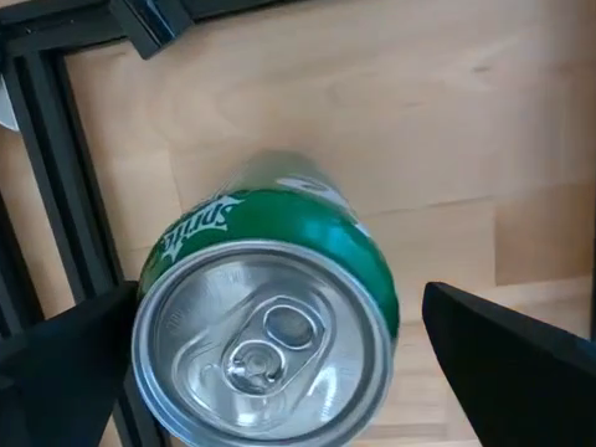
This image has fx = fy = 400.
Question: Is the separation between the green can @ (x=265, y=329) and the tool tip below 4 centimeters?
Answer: Yes.

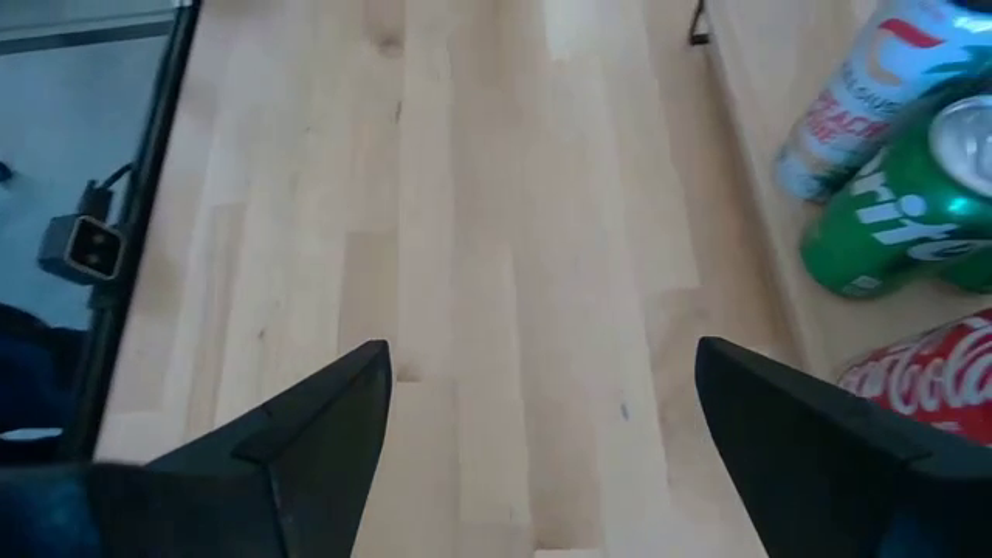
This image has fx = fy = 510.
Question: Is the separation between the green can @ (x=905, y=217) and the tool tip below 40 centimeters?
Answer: Yes.

